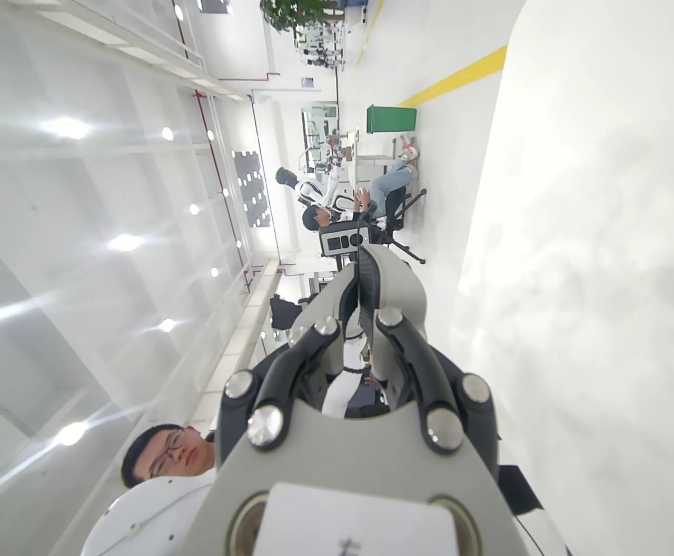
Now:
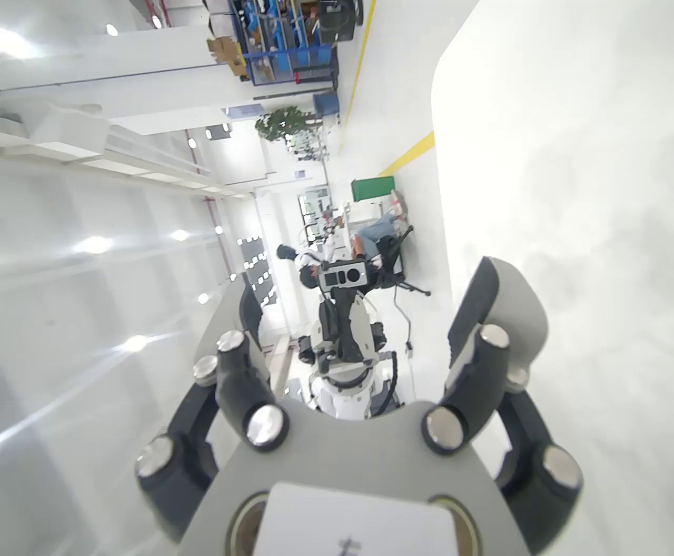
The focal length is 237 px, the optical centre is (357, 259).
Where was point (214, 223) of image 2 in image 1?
[204, 126]
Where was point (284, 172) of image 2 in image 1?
[288, 76]
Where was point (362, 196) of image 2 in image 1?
[376, 128]
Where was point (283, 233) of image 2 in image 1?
[281, 152]
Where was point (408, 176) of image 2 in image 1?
[432, 114]
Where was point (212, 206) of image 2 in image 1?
[202, 104]
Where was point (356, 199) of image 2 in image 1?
[369, 130]
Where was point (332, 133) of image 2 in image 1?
[353, 34]
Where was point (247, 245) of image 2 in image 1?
[241, 159]
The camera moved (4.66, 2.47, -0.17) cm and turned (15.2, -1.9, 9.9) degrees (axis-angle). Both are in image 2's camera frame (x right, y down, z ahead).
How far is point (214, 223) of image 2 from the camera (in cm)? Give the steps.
Same point in image 1: (204, 126)
Lens distortion: small
With the camera's turn undone = (204, 126) rotated by (-15.2, 1.9, -9.9) degrees = (214, 225)
Parallax in y = 225 - 223 = 2 px, too small to triangulate
Depth ~ 653.8 cm
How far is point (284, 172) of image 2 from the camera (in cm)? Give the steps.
Same point in image 1: (288, 76)
Lens distortion: small
With the camera's turn undone = (288, 76) rotated by (-15.2, 1.9, -9.9) degrees = (284, 173)
Parallax in y = 173 - 172 = 1 px, too small to triangulate
Depth ~ 656.5 cm
